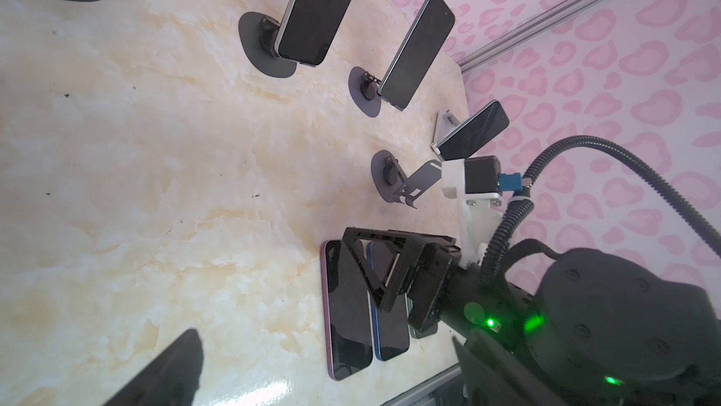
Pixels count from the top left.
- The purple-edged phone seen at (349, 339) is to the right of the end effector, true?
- yes
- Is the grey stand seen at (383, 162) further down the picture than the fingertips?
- no
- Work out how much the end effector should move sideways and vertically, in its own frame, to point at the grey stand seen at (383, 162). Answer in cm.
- right: 9.4 cm; down: 10.1 cm
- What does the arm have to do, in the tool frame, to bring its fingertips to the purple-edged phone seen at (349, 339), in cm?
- right: 2.5 cm; down: 22.8 cm; forward: 17.0 cm
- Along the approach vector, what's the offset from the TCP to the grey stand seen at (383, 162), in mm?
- 385 mm
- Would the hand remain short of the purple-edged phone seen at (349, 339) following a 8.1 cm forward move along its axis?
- yes
